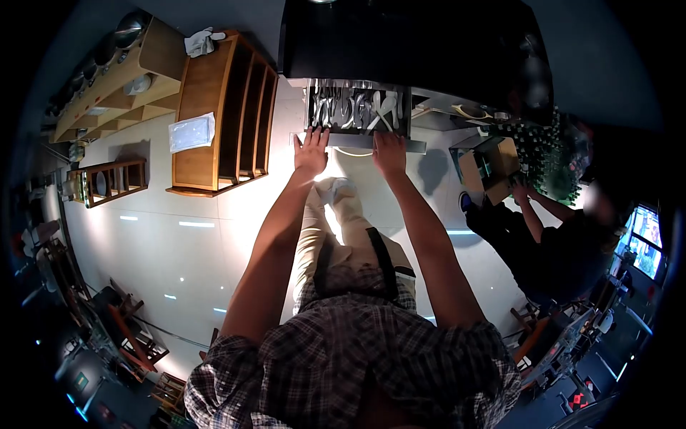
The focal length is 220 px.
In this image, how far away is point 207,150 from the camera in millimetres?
693

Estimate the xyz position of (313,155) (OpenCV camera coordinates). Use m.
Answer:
(-0.071, -0.126, 0.530)

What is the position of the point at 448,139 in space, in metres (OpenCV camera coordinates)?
(0.732, -0.465, 1.338)

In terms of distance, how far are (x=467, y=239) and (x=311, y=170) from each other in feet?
4.613

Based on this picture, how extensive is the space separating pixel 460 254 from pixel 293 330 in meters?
1.781

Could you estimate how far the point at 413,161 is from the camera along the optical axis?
1390 mm

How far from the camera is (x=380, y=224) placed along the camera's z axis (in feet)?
4.341

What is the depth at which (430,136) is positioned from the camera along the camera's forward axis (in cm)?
135.2

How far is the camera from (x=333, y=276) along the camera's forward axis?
1.502 feet

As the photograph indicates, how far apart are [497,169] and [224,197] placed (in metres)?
1.811

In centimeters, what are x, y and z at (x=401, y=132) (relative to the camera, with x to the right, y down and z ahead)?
(20.0, -25.1, 68.9)

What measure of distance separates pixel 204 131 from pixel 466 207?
5.341 feet

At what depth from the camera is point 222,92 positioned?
2.102 ft

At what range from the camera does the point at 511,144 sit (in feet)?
3.143

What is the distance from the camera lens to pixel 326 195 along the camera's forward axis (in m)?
1.368

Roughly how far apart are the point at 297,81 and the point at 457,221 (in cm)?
143.3

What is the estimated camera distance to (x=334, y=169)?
1.332 m

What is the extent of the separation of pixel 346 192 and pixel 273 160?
0.508m
